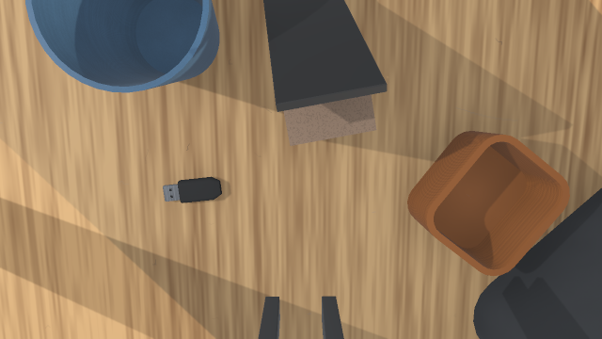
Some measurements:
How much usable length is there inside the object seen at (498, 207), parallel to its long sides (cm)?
7.4 cm.
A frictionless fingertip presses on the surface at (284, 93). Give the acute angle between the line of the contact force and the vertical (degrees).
54°.
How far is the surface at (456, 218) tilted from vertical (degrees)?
90°.
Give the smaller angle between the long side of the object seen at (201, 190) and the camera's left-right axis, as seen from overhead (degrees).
6°.
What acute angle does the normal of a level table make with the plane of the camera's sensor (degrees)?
82°.
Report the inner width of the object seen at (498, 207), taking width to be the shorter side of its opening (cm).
6.4 cm.
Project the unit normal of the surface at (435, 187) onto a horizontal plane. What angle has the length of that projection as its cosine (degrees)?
0°.
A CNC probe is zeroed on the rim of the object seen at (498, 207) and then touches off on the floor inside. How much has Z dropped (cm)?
4.2 cm.
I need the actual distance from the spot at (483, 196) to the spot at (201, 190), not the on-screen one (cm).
21.5 cm.
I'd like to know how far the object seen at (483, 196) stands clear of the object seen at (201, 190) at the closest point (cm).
14.4 cm.
